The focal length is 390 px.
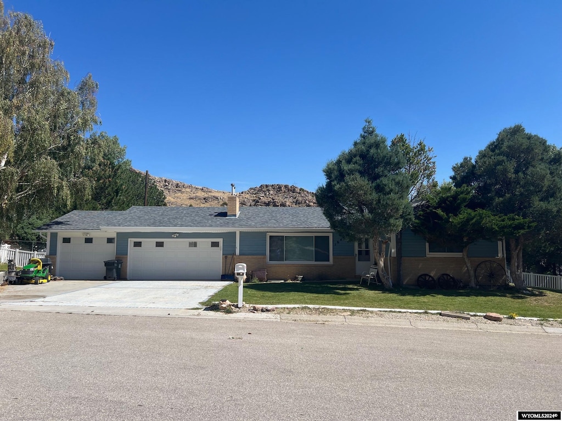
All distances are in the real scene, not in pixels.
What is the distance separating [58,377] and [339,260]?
14.9 metres

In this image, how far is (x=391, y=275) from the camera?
57.8ft

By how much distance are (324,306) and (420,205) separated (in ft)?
24.9

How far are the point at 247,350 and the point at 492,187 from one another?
13.5m

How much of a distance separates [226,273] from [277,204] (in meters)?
52.9

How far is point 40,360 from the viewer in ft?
19.2

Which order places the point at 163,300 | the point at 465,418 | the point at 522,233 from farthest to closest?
the point at 522,233
the point at 163,300
the point at 465,418

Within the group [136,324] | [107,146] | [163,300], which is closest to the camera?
[136,324]

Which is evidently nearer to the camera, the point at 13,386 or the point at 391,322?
the point at 13,386

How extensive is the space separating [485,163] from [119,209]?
2611 cm

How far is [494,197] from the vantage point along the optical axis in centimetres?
1563

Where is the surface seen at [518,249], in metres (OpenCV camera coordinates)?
(9.77, 1.59, 16.09)

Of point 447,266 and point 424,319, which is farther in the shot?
point 447,266

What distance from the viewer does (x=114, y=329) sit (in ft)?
27.1

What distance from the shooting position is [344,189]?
47.3ft

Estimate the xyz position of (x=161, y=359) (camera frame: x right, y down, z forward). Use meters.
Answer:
(-1.84, 2.29, 6.01)

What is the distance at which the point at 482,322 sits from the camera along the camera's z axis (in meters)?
9.87

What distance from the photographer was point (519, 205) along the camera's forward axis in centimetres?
1534

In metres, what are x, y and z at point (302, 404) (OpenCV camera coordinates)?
(0.23, 2.16, 4.34)

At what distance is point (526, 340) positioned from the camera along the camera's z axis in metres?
8.20

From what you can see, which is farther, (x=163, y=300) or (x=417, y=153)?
(x=417, y=153)

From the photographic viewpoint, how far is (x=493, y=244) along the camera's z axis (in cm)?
1756

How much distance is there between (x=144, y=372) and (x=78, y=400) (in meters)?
1.09
